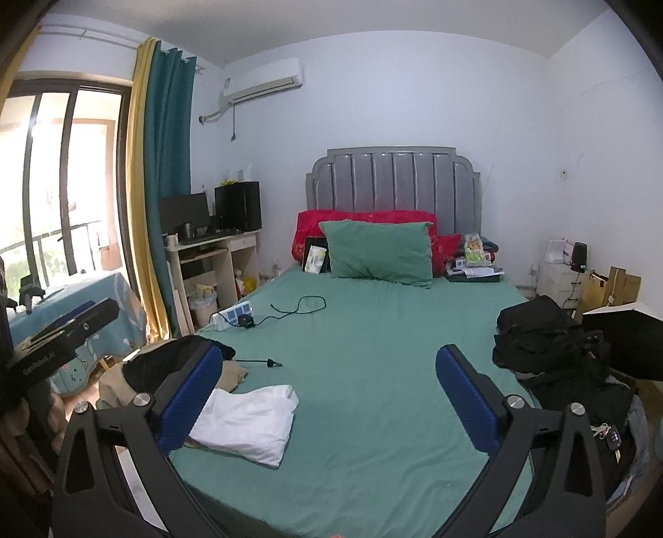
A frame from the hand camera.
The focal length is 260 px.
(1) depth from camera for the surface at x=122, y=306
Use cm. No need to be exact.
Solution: 92 centimetres
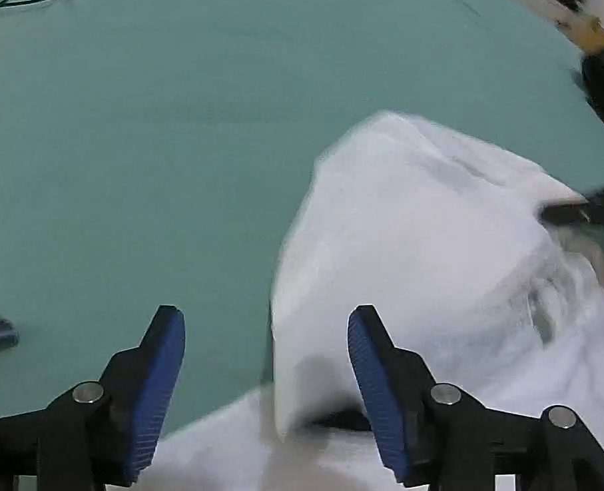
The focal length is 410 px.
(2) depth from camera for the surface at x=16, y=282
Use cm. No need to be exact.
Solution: 16 centimetres
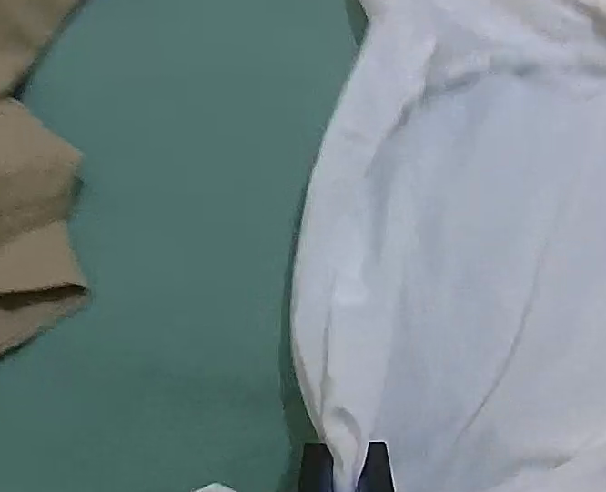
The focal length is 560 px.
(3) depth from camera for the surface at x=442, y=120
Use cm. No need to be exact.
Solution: 18 centimetres
